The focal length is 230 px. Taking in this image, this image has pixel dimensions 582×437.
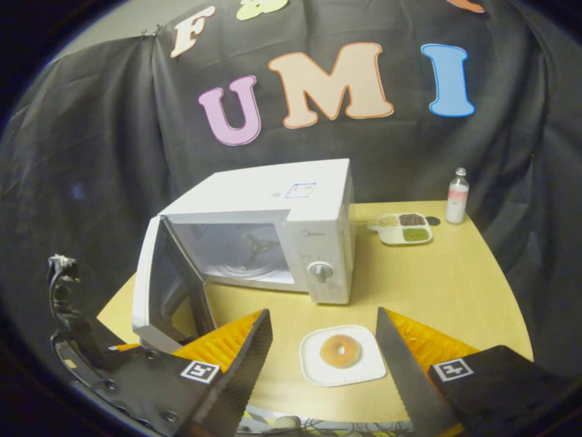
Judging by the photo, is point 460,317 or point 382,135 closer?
point 460,317

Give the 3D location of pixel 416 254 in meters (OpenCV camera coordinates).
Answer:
(0.317, 0.107, 0.502)

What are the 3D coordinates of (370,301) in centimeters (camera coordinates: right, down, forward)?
(16.1, 19.9, 42.1)

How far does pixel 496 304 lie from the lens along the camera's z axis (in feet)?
0.918

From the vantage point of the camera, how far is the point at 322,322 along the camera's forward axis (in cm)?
40.8

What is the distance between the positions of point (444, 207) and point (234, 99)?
0.861 m

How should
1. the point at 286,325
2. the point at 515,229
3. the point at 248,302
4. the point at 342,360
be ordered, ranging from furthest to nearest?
1. the point at 515,229
2. the point at 248,302
3. the point at 286,325
4. the point at 342,360

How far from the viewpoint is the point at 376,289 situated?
44.6cm

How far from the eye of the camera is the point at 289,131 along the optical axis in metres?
0.708

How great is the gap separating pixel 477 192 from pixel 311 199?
673 mm

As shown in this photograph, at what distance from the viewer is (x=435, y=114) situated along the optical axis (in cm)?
51.1

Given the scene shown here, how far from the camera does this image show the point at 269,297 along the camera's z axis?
20.00 inches

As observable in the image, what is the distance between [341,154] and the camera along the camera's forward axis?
0.704m

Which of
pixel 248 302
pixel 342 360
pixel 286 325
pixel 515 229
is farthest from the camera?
pixel 515 229

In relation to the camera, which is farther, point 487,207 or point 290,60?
point 487,207

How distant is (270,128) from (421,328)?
0.767m

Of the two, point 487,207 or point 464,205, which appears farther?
point 487,207

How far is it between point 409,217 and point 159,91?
111.9 centimetres

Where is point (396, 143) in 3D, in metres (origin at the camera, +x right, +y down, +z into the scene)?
(0.325, -0.274, 0.619)

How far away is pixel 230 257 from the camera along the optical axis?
0.594 metres

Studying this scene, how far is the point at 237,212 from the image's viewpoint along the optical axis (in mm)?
402

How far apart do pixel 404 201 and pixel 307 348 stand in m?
0.644

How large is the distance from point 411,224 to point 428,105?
16.92 inches
